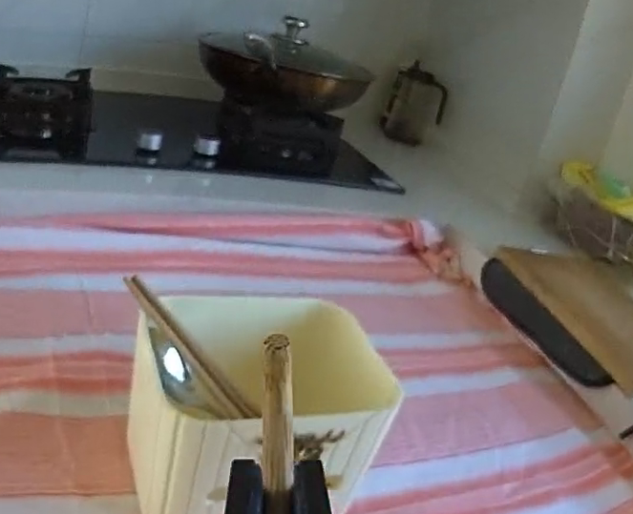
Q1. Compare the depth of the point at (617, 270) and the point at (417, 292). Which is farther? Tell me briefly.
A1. The point at (617, 270) is further.

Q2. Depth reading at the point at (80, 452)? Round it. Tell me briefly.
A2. Its depth is about 40 cm.

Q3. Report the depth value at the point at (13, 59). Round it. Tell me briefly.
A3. The point at (13, 59) sits about 105 cm away.

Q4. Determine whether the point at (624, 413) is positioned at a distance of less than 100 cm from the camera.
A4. Yep.

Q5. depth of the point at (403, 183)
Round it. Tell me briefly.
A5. 103 cm.

